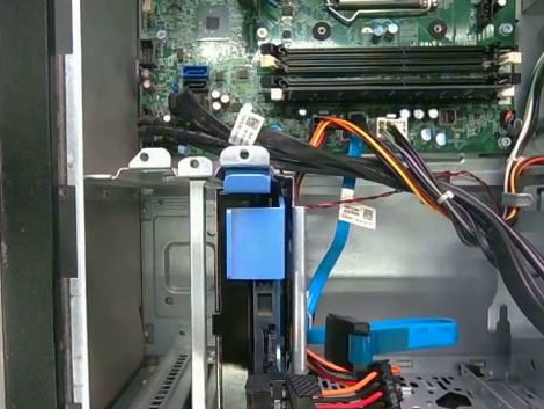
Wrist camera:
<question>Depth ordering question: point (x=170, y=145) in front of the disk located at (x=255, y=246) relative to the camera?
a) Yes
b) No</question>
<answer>b) No</answer>
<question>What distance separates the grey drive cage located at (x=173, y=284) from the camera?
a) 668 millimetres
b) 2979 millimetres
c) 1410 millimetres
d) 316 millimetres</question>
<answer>d) 316 millimetres</answer>
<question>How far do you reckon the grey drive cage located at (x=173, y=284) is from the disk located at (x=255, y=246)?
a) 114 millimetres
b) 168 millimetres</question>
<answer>b) 168 millimetres</answer>
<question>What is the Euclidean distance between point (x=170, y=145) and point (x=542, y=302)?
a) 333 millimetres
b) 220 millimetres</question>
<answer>b) 220 millimetres</answer>
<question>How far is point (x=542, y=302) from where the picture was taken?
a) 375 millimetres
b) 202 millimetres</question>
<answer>b) 202 millimetres</answer>
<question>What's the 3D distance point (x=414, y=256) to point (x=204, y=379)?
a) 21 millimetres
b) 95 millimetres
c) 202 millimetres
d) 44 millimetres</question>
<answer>c) 202 millimetres</answer>
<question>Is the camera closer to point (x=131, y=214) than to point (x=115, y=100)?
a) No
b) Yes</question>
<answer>a) No</answer>
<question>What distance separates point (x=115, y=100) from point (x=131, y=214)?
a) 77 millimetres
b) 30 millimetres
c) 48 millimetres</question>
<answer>a) 77 millimetres</answer>
